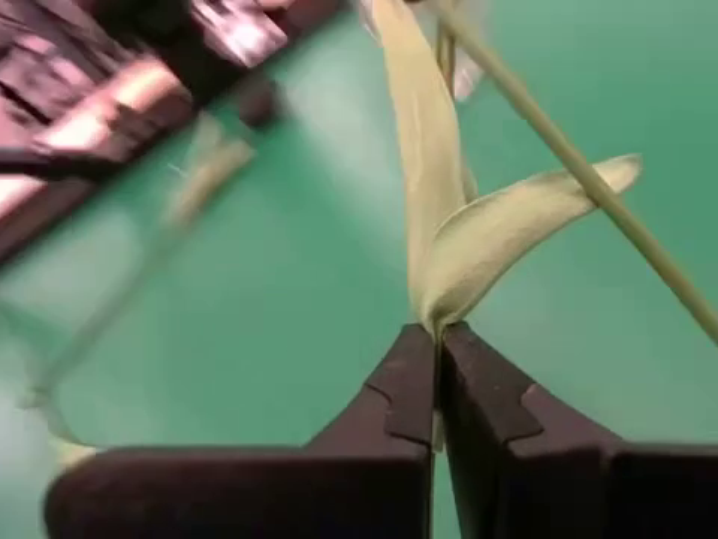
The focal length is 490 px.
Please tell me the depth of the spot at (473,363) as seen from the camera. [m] 0.083
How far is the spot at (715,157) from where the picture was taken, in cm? 26.2
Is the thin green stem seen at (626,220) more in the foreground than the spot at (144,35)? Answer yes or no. yes
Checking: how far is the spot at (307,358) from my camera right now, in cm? 31.3
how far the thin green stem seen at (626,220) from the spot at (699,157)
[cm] 5.6
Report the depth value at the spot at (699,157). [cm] 26.6
